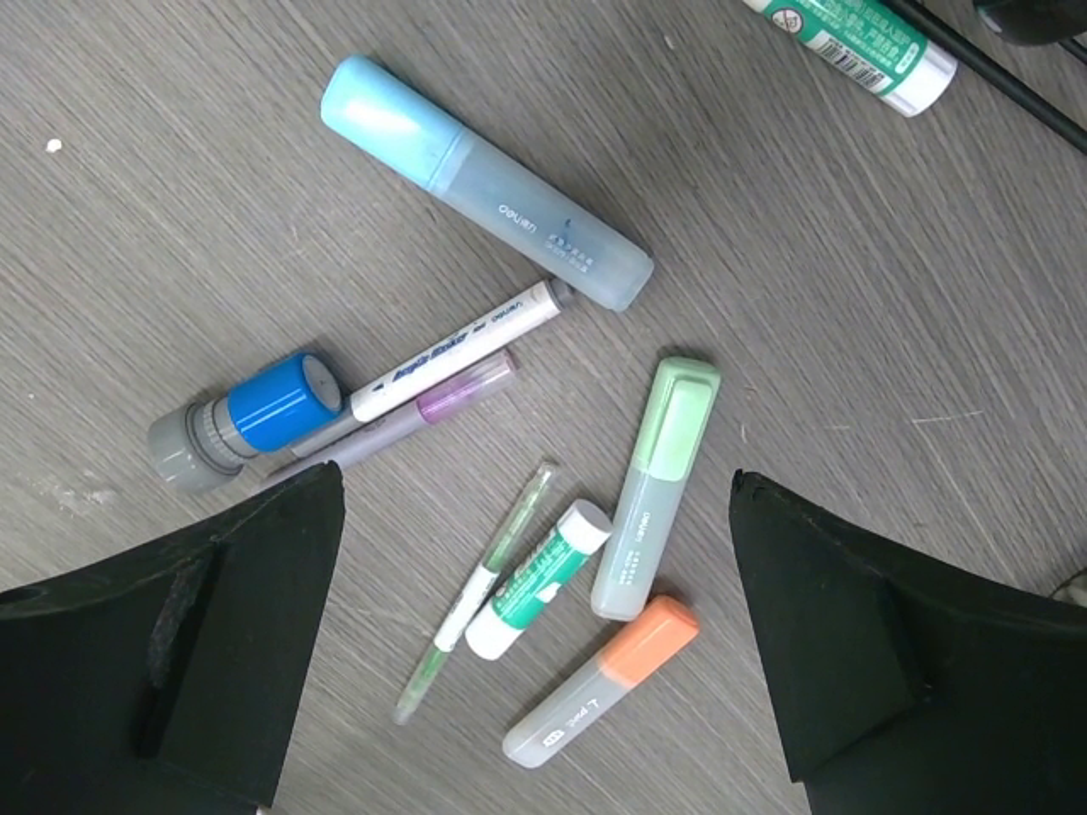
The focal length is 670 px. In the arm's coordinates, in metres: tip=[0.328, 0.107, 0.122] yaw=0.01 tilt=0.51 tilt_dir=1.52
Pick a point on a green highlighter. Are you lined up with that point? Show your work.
Green highlighter: at (685, 386)
Going straight down, the gripper lands at: (530, 352)
Gap right in the picture: about 0.056 m
Gap up in the picture: about -0.009 m
Picture right, in the arm's axes = (cos(yaw), sin(yaw)) = (cos(0.01), sin(0.01)) = (1.000, 0.010)
Picture up, in the arm's axes = (-sin(yaw), cos(yaw)) = (-0.010, 1.000)
Move = gap right * picture right + gap up * picture up = 0.056 * (1.000, 0.010) + (-0.009) * (-0.010, 1.000) = (0.056, -0.008) m
New position = tip + move = (0.328, 0.107) + (0.056, -0.008) = (0.384, 0.099) m
Length of the move = sqrt(0.056^2 + (-0.008)^2) = 0.057 m
Lined up (within 0.02 m)? 0.057 >= 0.02, so no
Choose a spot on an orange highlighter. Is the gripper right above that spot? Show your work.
Orange highlighter: at (666, 627)
Going straight down, the gripper lands at: (530, 352)
Gap right in the picture: about 0.058 m
Gap up in the picture: about -0.118 m
Picture right, in the arm's axes = (cos(yaw), sin(yaw)) = (cos(0.01), sin(0.01)) = (1.000, 0.010)
Picture up, in the arm's axes = (-sin(yaw), cos(yaw)) = (-0.010, 1.000)
Move = gap right * picture right + gap up * picture up = 0.058 * (1.000, 0.010) + (-0.118) * (-0.010, 1.000) = (0.059, -0.117) m
New position = tip + move = (0.328, 0.107) + (0.059, -0.117) = (0.387, -0.010) m
Length of the move = sqrt(0.059^2 + (-0.117)^2) = 0.131 m
Lined up (within 0.02 m)? 0.131 >= 0.02, so no
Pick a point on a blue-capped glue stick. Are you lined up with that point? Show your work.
Blue-capped glue stick: at (201, 445)
Going straight down, the gripper lands at: (530, 352)
Gap right in the picture: about -0.116 m
Gap up in the picture: about -0.026 m
Picture right, in the arm's axes = (cos(yaw), sin(yaw)) = (cos(0.01), sin(0.01)) = (1.000, 0.010)
Picture up, in the arm's axes = (-sin(yaw), cos(yaw)) = (-0.010, 1.000)
Move = gap right * picture right + gap up * picture up = -0.116 * (1.000, 0.010) + (-0.026) * (-0.010, 1.000) = (-0.116, -0.027) m
New position = tip + move = (0.328, 0.107) + (-0.116, -0.027) = (0.212, 0.080) m
Length of the move = sqrt((-0.116)^2 + (-0.027)^2) = 0.119 m
Lined up (within 0.02 m)? 0.119 >= 0.02, so no
